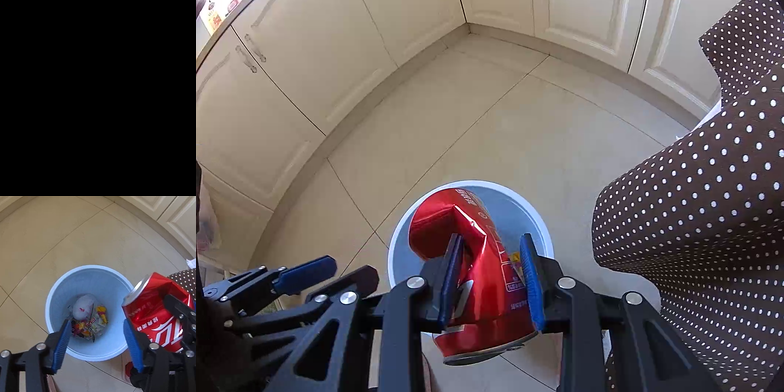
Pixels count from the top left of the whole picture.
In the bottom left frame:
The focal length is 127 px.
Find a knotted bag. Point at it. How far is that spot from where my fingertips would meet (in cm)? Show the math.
Where the fingertips would meet: pixel (96, 322), depth ~ 13.1 cm
Knotted bag: pixel (83, 306), depth ~ 49.1 cm
Forward = object depth - fingertip depth = 49.1 - 13.1 = 36.0 cm
Right of the fingertips ~ -5.2 cm
Down from the fingertips ~ 3.1 cm
Straight-line distance = sqrt(forward**2 + right**2 + down**2) = sqrt(36.0**2 + (-5.2)**2 + 3.1**2) = 36.5 cm
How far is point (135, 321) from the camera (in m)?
0.150
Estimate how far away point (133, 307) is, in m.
0.148
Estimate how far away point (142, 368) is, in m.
0.062
